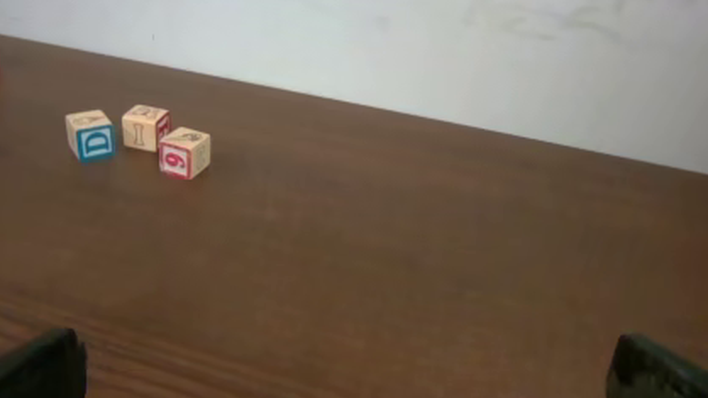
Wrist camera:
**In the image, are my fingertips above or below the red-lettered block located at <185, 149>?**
below

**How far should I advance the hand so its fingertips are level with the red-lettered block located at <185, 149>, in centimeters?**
33.5

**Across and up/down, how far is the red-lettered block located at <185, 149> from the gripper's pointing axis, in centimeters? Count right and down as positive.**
-13.1, 10.8

